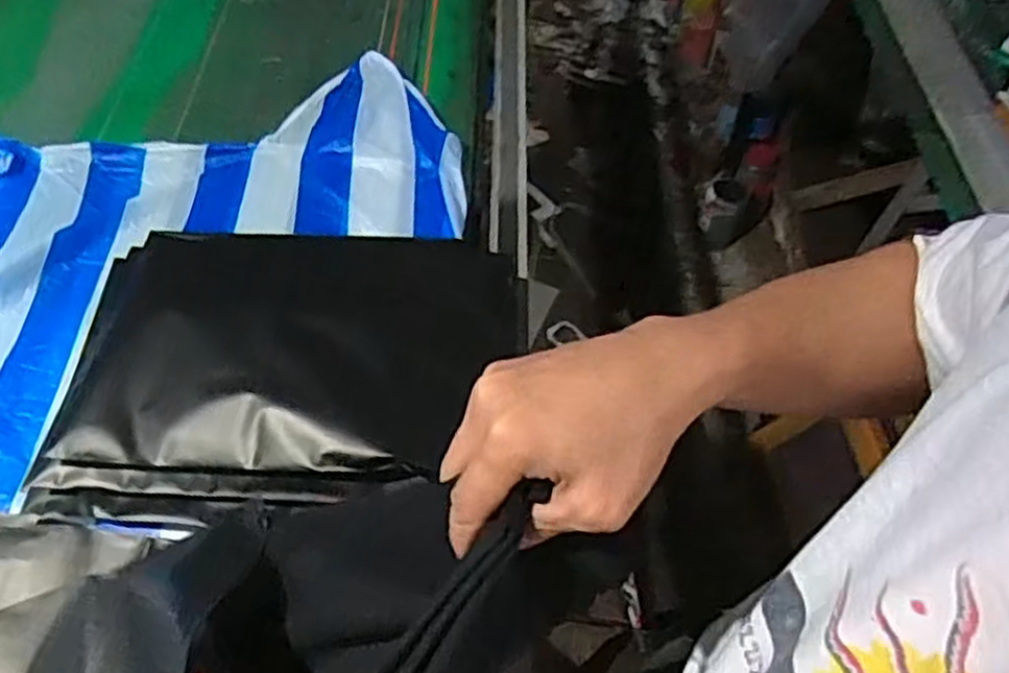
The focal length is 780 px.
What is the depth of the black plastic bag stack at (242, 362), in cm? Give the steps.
Endpoints: (83, 346), (522, 346)
Real size ≈ 36.6 cm
Size in the image = 522 − 83 = 439 px
Distance = focal length × real size ÷ size in the image = 780 × 36.6 ÷ 439 = 65.0 cm
